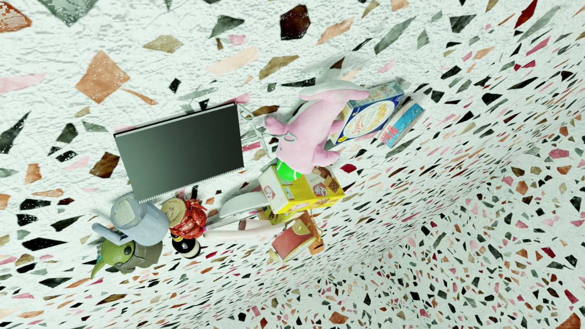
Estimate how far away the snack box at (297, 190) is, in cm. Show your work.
Edge pixels: (262, 191), (337, 180)
Real size ≈ 19.9 cm
Size in the image = √((337 − 262)² + (191 − 180)²) = 76 px
Focal length ≈ 420 px
Depth = focal length × real size ÷ size in the image = 420 × 19.9 ÷ 76 = 110.0 cm
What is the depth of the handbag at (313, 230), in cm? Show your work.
Edge pixels: (304, 210), (321, 251)
Real size ≈ 13.8 cm
Size in the image = √((321 − 304)² + (251 − 210)²) = 44 px
Depth = focal length × real size ÷ size in the image = 420 × 13.8 ÷ 44 = 131.7 cm
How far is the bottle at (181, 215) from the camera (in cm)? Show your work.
Edge pixels: (161, 209), (206, 209)
Real size ≈ 10.6 cm
Size in the image = 206 − 161 = 45 px
Depth = focal length × real size ÷ size in the image = 420 × 10.6 ÷ 45 = 98.9 cm
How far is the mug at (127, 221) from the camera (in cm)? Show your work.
Edge pixels: (113, 203), (162, 240)
Real size ≈ 12.5 cm
Size in the image = √((162 − 113)² + (240 − 203)²) = 61 px
Depth = focal length × real size ÷ size in the image = 420 × 12.5 ÷ 61 = 86.1 cm
